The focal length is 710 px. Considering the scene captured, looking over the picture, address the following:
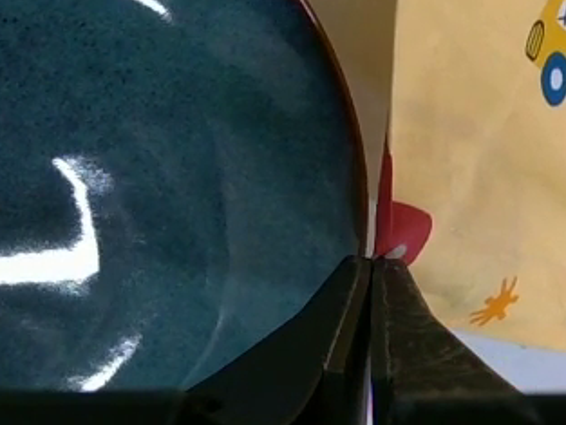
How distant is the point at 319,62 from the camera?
0.565 ft

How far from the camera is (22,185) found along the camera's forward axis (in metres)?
0.16

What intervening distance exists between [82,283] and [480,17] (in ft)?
0.44

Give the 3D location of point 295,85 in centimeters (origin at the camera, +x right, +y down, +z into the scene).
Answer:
(0.3, -3.1, 17.3)

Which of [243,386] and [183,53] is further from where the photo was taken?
[183,53]

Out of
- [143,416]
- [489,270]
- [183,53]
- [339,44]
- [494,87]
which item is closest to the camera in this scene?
[143,416]

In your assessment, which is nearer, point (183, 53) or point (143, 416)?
point (143, 416)

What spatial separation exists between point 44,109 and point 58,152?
0.01 m

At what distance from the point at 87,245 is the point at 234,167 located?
0.04m

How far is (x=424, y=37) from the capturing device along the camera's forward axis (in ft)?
0.65

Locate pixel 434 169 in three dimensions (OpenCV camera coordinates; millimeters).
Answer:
(47, -13, 215)

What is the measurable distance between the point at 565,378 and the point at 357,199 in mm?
201

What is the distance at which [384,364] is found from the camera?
88 millimetres

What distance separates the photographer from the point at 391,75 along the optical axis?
0.21 m

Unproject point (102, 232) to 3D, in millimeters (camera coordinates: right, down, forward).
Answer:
(-41, 5, 174)

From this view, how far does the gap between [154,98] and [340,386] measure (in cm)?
10.0

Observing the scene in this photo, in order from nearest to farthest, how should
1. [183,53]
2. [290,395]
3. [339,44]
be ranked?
[290,395] < [183,53] < [339,44]

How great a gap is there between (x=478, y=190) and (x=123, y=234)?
0.382ft

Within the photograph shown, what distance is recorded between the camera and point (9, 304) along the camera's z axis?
170mm

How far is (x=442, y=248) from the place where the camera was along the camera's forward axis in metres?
0.23

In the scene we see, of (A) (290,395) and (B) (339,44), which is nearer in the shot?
(A) (290,395)

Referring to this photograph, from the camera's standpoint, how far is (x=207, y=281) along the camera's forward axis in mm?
189

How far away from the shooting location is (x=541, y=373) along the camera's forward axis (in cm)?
31.7
